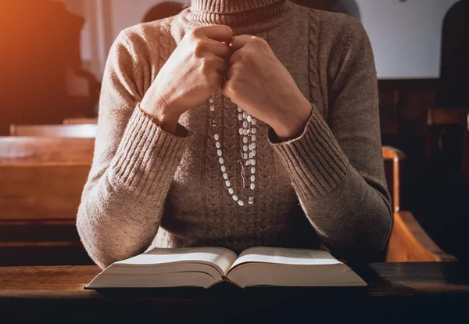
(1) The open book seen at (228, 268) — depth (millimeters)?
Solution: 799 millimeters or so.
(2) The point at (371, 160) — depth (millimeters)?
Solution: 952 millimeters or so.
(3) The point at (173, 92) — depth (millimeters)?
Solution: 852 millimeters or so.
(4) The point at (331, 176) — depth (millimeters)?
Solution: 858 millimeters or so.
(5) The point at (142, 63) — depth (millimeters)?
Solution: 1032 millimeters or so.
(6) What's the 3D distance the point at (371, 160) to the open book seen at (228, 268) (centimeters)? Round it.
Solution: Around 28 centimeters, point to point.
